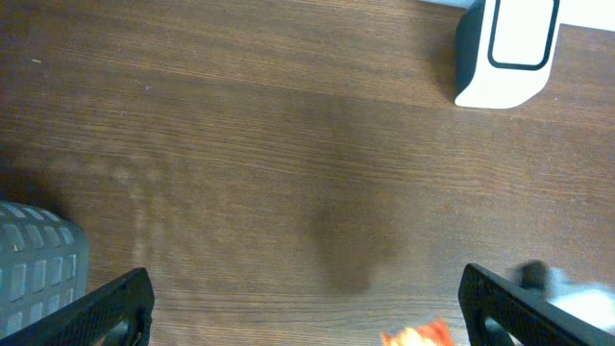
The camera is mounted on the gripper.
The surface at <562, 115> or the surface at <200, 168>: which one is nearer the camera? Reply in plain English.

The surface at <200, 168> is nearer.

Please tell me the depth of the surface at <444, 88> as seen from the camera. Reply in plain English.

It's roughly 0.408 m from the lens.

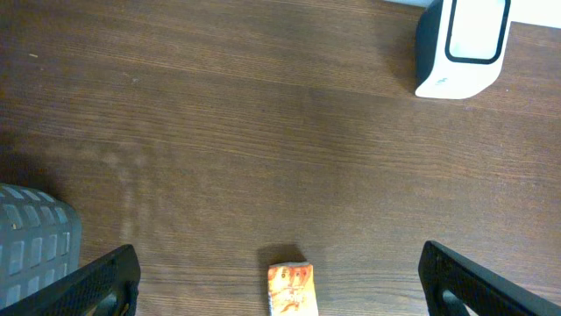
Please tell me the depth of the surface at <303, 150> as seen from the camera. Reply in plain English.

It's roughly 0.379 m from the lens.

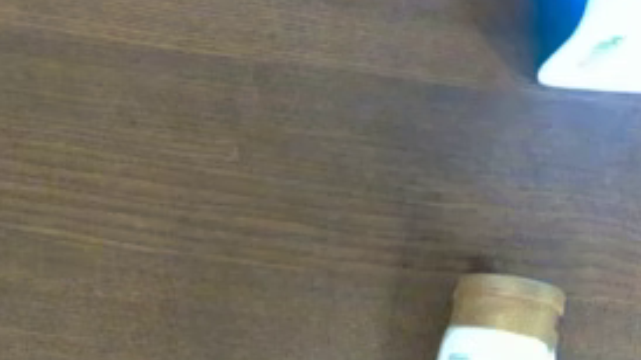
Please tell me the depth of the surface at <609, 132> as seen from the camera. Reply in plain English.

It's roughly 0.446 m from the lens.

